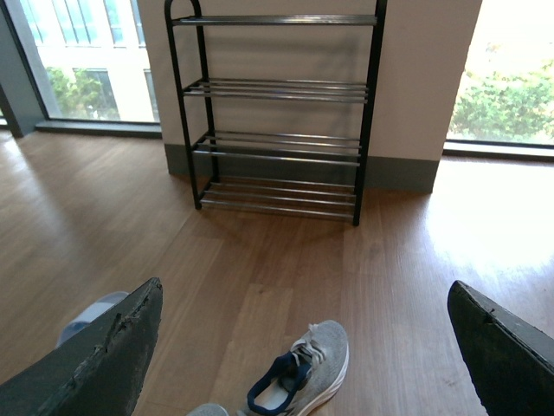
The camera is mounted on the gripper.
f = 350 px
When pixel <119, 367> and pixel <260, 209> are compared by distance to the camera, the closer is pixel <119, 367>.
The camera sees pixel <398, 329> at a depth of 708 mm.
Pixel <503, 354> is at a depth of 78 mm.
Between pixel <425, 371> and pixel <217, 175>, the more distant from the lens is pixel <217, 175>.
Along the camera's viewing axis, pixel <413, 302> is 768 mm out.
